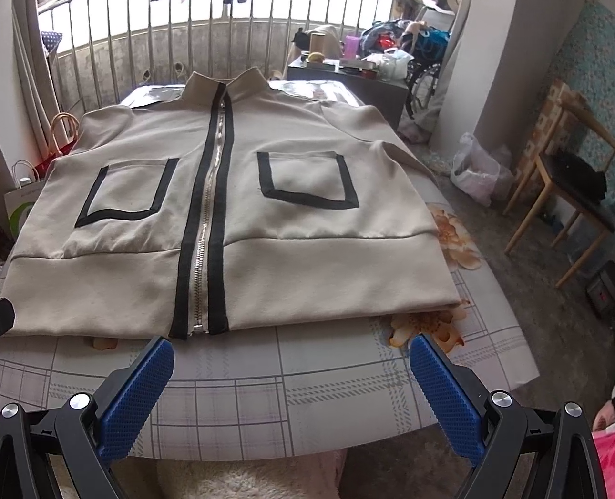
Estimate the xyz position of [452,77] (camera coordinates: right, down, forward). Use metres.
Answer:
(0.827, -0.974, 1.301)

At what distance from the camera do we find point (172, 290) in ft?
0.739

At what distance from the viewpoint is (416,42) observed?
135.6cm

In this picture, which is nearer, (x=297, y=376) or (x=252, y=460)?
(x=252, y=460)

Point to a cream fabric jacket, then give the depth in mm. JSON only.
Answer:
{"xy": [285, 250], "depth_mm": 270}

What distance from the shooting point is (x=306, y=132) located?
0.463m

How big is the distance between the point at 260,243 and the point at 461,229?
0.257m

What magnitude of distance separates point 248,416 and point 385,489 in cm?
55.9

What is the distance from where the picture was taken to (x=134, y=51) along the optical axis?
1471mm

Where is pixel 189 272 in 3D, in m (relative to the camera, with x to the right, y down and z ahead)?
(-0.103, 0.020, 0.240)

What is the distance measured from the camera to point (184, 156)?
0.374 m

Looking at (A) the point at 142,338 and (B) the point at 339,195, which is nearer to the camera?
(A) the point at 142,338

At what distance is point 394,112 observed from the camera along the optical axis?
120.6 centimetres

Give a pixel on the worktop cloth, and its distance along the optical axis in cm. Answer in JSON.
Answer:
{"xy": [285, 403], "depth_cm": 18.8}

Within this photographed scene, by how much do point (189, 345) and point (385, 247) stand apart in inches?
8.07

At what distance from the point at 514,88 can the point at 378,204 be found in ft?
5.012

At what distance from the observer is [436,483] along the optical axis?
0.481 metres

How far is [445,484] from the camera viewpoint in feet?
1.565
